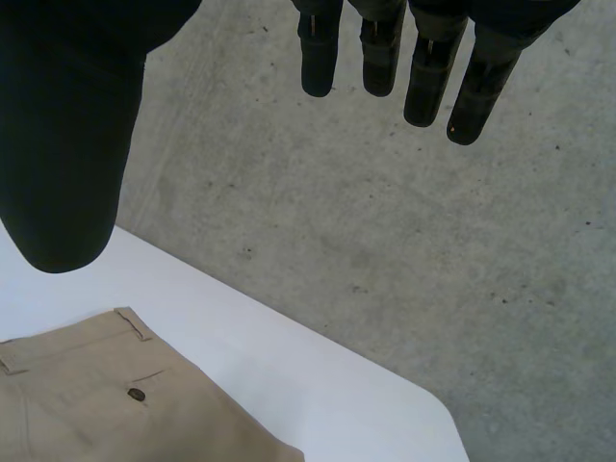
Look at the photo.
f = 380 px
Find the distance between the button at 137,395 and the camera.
approximately 13.8 in

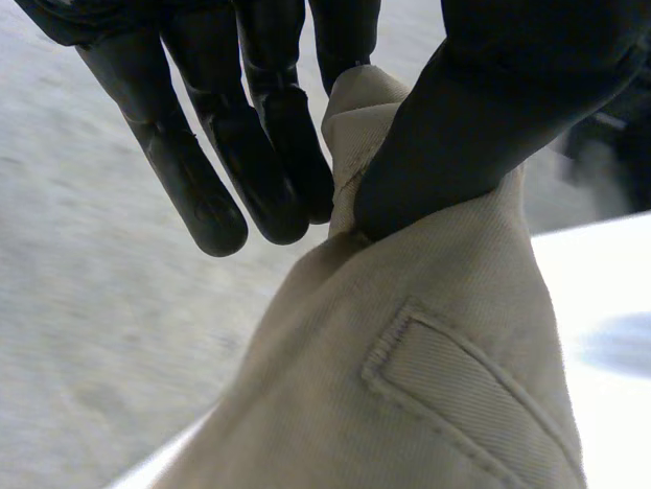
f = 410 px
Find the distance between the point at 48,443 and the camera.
approximately 19.4 in

